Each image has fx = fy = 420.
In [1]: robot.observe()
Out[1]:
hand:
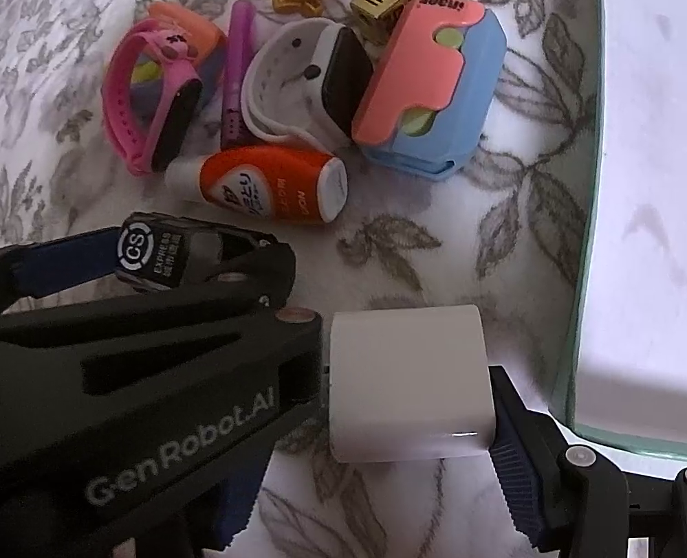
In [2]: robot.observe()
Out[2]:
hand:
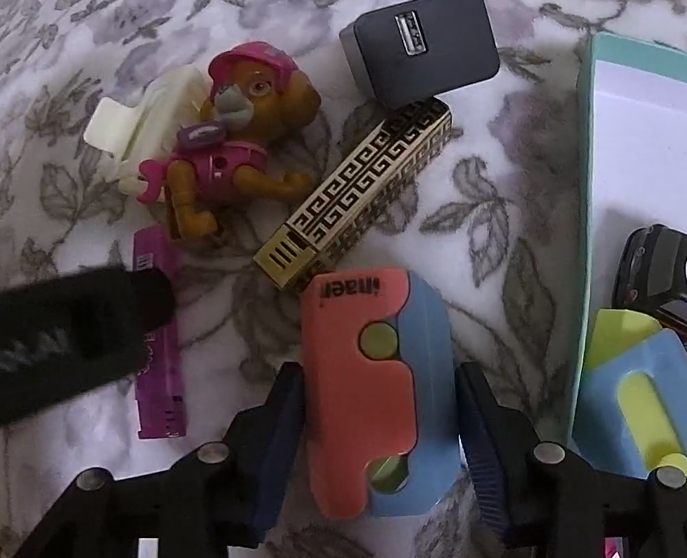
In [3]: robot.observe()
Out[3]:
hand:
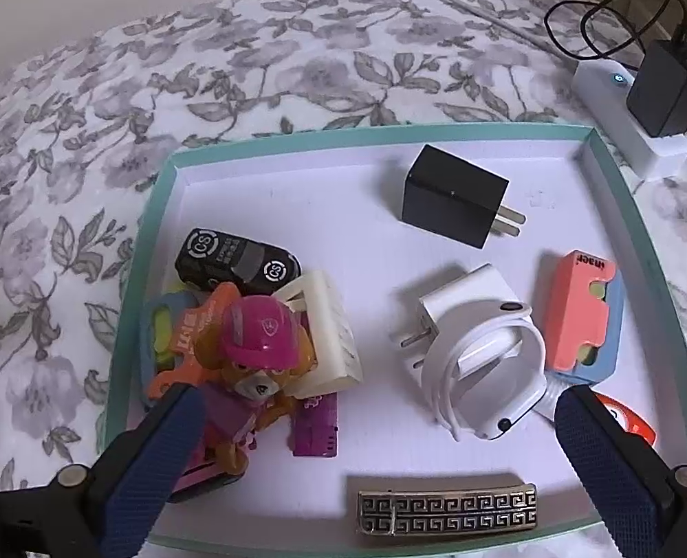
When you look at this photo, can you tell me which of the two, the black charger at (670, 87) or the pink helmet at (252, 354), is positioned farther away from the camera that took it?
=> black charger
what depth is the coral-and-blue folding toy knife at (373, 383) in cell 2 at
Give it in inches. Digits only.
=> 4.3
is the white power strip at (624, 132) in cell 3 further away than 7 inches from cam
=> Yes.
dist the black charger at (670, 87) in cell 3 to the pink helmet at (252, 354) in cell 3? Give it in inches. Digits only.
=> 11.1
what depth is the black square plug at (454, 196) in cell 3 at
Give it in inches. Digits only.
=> 8.0
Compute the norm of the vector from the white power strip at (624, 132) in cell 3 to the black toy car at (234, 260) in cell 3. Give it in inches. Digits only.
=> 10.9
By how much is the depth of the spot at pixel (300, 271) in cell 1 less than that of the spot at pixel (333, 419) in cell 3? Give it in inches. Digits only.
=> 1.5
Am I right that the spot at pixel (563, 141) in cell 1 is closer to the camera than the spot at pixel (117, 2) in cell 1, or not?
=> Yes.
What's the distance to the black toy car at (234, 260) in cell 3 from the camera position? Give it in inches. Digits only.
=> 8.3
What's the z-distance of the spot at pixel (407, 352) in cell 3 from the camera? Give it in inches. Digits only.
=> 8.1
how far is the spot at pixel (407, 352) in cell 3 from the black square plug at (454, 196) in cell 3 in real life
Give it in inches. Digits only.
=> 3.2
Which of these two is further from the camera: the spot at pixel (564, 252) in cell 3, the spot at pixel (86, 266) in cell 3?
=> spot at pixel (86, 266) in cell 3
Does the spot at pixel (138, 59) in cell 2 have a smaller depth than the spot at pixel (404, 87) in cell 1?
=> No.
